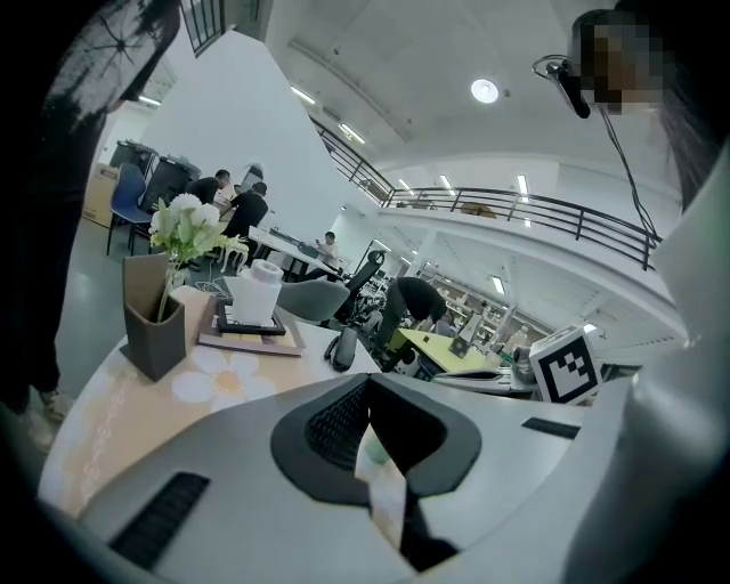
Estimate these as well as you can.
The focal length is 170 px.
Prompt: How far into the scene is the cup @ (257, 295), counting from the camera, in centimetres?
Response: around 32.3 cm

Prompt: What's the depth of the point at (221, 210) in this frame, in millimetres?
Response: around 1720 mm

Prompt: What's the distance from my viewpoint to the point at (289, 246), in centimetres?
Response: around 139.8 cm

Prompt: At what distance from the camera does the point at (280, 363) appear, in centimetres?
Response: around 33.8 cm

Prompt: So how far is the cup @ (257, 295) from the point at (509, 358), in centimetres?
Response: around 104.0 cm

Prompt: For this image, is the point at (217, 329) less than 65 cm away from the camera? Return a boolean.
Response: true

